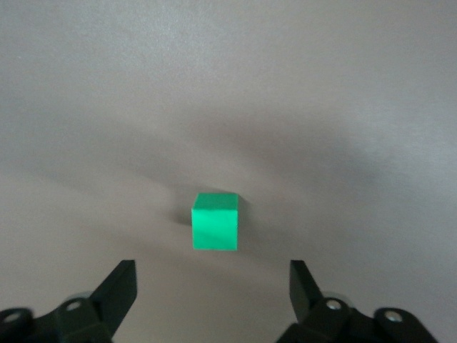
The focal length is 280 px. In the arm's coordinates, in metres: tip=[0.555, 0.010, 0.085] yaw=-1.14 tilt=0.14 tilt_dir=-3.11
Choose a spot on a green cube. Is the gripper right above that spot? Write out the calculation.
Green cube: at (215, 210)
Spot straight below the gripper: (219, 243)
Gap right in the image: about -0.003 m
Gap up in the image: about 0.027 m
Image right, in the arm's axes = (cos(yaw), sin(yaw)) = (cos(-1.14), sin(-1.14)) = (0.418, -0.909)
Image up, in the arm's axes = (-sin(yaw), cos(yaw)) = (0.909, 0.418)
Move = gap right * image right + gap up * image up = -0.003 * (0.418, -0.909) + 0.027 * (0.909, 0.418) = (0.023, 0.014) m
New position = tip + move = (0.555, 0.010) + (0.023, 0.014) = (0.578, 0.024) m
Distance to move = sqrt(0.023^2 + 0.014^2) = 0.027 m
Lined up (within 0.02 m)? 0.027 >= 0.02, so no
